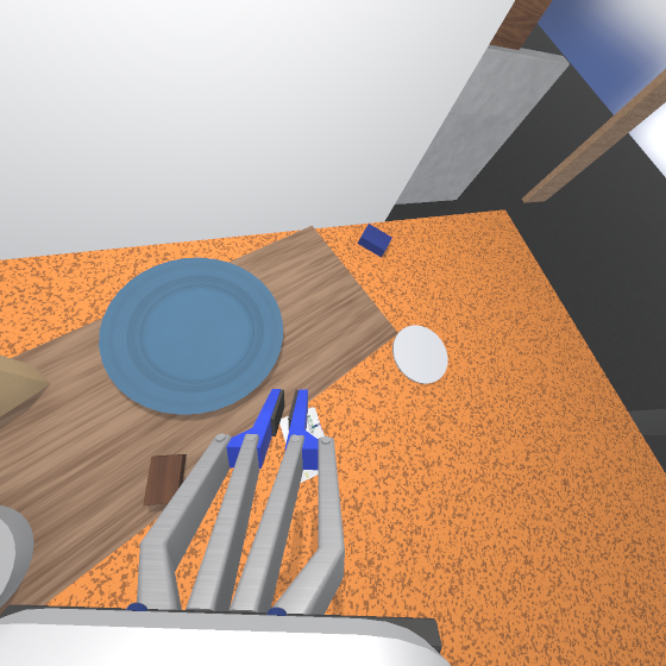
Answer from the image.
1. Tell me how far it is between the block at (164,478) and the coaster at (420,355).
39.9 centimetres
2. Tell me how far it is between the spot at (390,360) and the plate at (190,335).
30.9 centimetres
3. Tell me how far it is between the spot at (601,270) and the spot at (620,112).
96.6 centimetres
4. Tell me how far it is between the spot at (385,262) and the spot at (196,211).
62.8 centimetres
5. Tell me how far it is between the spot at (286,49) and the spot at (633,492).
105.2 centimetres
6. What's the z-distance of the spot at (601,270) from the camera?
197.3 centimetres
